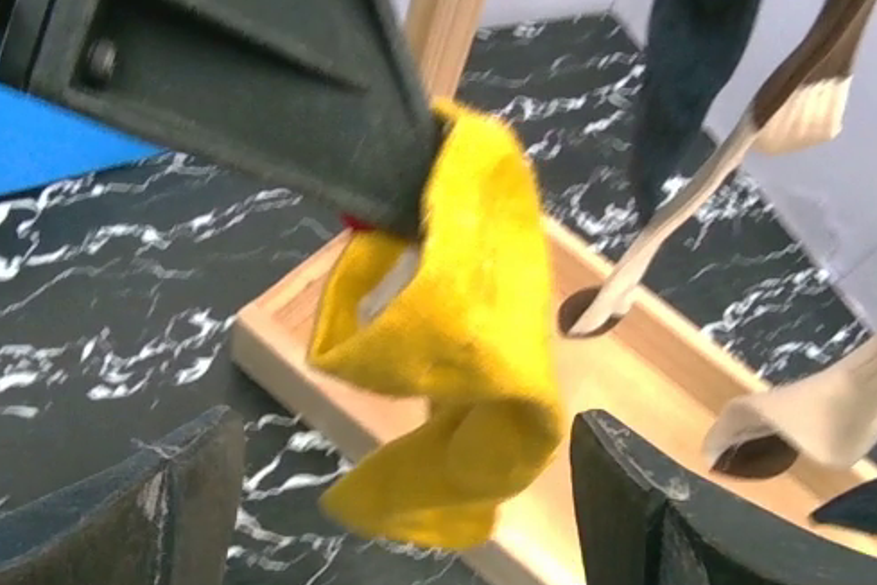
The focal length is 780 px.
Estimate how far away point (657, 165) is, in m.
0.35
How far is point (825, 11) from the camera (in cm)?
27.7
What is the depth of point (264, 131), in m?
0.14
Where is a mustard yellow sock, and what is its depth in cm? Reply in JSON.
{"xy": [451, 347], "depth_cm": 15.3}
